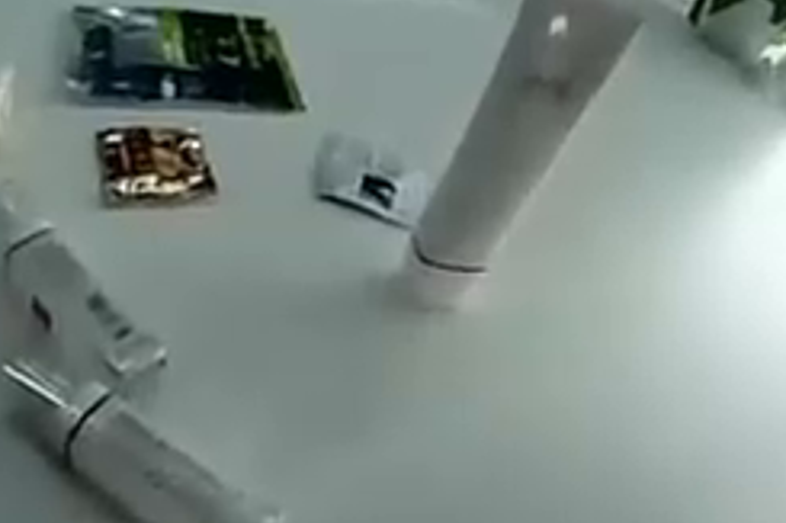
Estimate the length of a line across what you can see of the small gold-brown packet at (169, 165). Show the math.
Physical size: about 6.4 cm
Edge pixels: (97, 165), (210, 165)
Size in the image = 210 - 97 = 113 px
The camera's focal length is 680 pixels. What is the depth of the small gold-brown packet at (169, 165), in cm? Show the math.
Depth = focal length * physical size / size in the image = 680 * 6.4 / 113 = 38.5 cm
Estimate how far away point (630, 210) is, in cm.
50.0
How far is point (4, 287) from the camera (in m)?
0.282
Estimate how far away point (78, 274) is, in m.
0.269
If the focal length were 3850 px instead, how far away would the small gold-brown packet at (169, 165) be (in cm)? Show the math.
Depth = focal length * physical size / size in the image = 3850 * 6.4 / 113 = 218.1 cm
